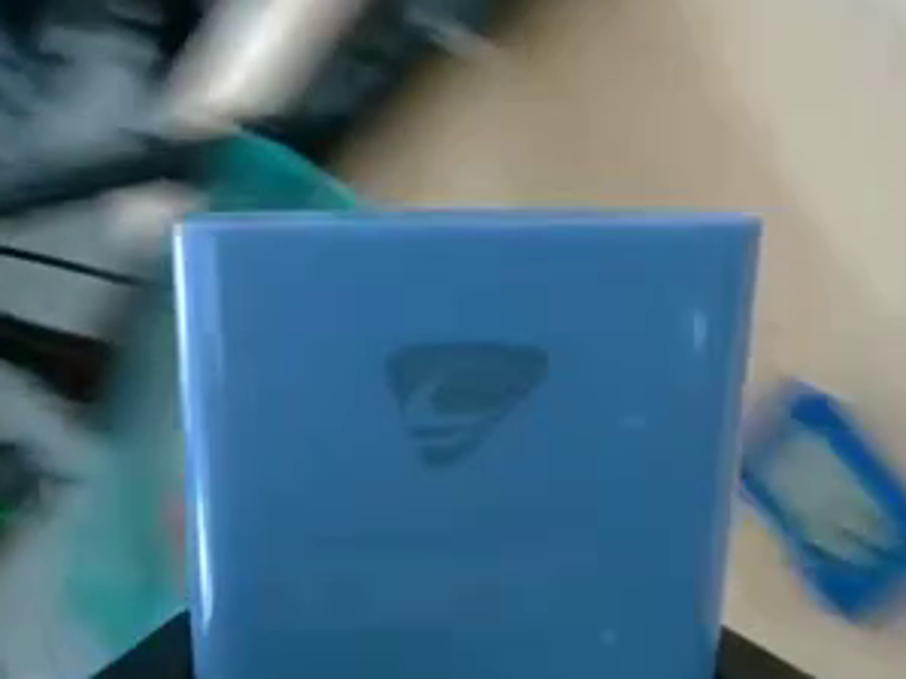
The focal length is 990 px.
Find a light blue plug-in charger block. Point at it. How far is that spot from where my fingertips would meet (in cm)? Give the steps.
Where the fingertips would meet: at (446, 652), depth ≈ 10.9 cm
Light blue plug-in charger block: at (465, 371), depth ≈ 7.6 cm
Forward = object depth − fingertip depth = 7.6 − 10.9 = -3.3 cm
Right of the fingertips ≈ -0.2 cm
Down from the fingertips ≈ -2.7 cm
Distance = √(forward² + right² + down²) = √((-3.3)² + (-0.2)² + (-2.7)²) = 4.3 cm
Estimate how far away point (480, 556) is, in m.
0.080
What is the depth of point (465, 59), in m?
0.454
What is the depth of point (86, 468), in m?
0.578
